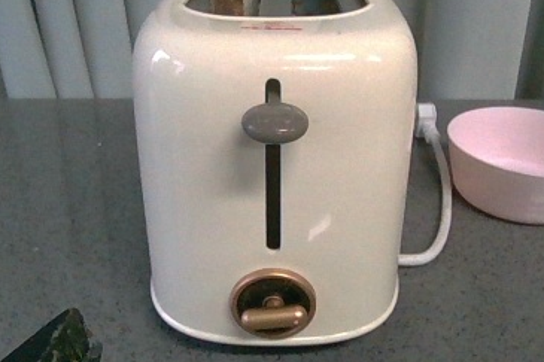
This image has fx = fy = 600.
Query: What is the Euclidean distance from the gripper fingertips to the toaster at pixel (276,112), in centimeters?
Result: 12.1
